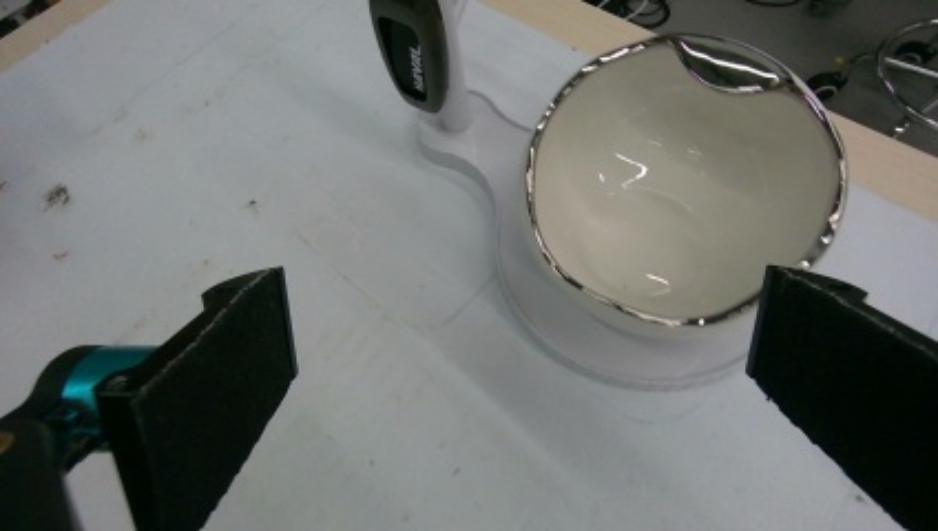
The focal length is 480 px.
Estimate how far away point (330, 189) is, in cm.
32.9
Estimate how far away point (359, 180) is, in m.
0.330
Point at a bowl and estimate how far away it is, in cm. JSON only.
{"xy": [684, 175], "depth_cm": 25.9}
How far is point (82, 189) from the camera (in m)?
0.355
